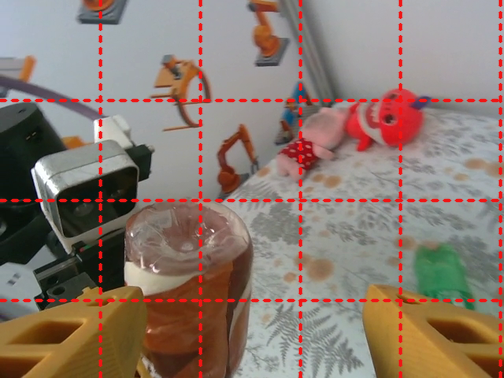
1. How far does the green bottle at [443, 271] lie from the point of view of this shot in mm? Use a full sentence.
From the lens, the green bottle at [443, 271] is about 379 mm away.
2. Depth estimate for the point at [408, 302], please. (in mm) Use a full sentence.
The point at [408, 302] has a depth from the camera of 80 mm.
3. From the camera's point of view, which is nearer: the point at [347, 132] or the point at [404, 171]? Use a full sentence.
Of the point at [404, 171] and the point at [347, 132], the one nearer the lens is the point at [404, 171].
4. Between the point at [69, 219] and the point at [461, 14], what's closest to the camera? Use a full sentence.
In this photo, of the point at [69, 219] and the point at [461, 14], the one closer to the camera is the point at [69, 219].
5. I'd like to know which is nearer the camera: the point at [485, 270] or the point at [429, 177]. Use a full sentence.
From the camera's viewpoint, the closer of the point at [485, 270] and the point at [429, 177] is the point at [485, 270].
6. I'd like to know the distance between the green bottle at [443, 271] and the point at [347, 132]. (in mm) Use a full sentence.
The distance separating the green bottle at [443, 271] and the point at [347, 132] is roughly 426 mm.
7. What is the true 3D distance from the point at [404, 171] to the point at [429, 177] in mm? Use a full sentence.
A string stretched from the point at [404, 171] to the point at [429, 177] would measure 49 mm.
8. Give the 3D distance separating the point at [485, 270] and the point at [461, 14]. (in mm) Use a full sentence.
The distance of the point at [485, 270] from the point at [461, 14] is about 457 mm.
